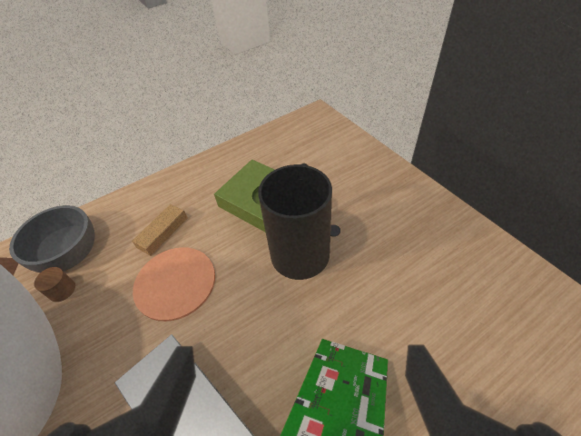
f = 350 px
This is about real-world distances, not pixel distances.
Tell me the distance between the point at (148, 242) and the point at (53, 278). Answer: 10.7 cm
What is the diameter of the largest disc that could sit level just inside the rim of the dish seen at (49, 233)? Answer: 8.3 cm
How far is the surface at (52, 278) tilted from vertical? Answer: 90°
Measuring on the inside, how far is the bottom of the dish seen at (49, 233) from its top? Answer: 3.0 cm
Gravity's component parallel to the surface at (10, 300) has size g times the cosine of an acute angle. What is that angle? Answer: 1°
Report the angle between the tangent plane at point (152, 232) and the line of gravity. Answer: 90°
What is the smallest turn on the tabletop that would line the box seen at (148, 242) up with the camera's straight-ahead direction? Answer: 36°
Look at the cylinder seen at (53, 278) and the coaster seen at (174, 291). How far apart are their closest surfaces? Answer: 7.4 cm
